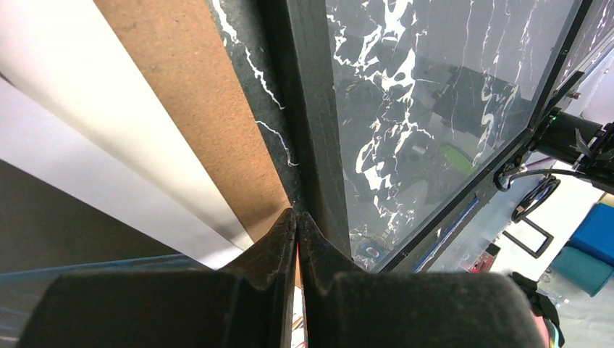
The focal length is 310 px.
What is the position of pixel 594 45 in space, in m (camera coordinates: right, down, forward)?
(0.408, -0.183, 0.430)

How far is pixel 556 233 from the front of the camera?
6.776 ft

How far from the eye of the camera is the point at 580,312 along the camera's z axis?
2136 mm

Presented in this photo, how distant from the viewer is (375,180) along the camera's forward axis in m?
0.21

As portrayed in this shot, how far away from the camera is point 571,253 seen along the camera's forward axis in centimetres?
216.9

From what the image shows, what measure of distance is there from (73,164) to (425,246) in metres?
0.36

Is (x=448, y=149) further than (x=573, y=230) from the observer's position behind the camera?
No

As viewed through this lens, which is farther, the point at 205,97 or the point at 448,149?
the point at 448,149

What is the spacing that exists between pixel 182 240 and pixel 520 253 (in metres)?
2.53

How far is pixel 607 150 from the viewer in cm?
39.4

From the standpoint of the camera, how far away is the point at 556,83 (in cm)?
37.2

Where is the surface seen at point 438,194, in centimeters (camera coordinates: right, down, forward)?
(13.8, 1.8, 31.5)

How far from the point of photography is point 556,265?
7.182ft

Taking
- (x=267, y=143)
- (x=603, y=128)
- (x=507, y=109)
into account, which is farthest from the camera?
(x=603, y=128)

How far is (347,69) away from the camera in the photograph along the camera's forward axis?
0.14 meters

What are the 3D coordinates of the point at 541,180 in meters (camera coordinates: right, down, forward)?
(0.613, 0.010, 0.788)

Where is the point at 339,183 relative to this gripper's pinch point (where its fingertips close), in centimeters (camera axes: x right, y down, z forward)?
(2.2, -1.5, 0.9)

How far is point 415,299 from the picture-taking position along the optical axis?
1.24 inches

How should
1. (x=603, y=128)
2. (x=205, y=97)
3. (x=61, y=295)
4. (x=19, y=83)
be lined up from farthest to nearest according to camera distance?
(x=603, y=128), (x=205, y=97), (x=19, y=83), (x=61, y=295)

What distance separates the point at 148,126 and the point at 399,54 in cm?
12.6

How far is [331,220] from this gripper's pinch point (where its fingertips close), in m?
0.03

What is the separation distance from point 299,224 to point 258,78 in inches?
2.22

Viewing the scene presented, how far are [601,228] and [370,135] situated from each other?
2.82 metres

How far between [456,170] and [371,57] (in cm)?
21.4

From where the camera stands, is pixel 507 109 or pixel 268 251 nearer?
pixel 268 251

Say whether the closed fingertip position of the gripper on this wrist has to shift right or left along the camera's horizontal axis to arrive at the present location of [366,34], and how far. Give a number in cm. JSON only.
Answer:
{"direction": "right", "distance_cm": 3.1}

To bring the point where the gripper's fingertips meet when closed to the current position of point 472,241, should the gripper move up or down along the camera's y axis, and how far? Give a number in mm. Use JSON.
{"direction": "down", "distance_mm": 107}
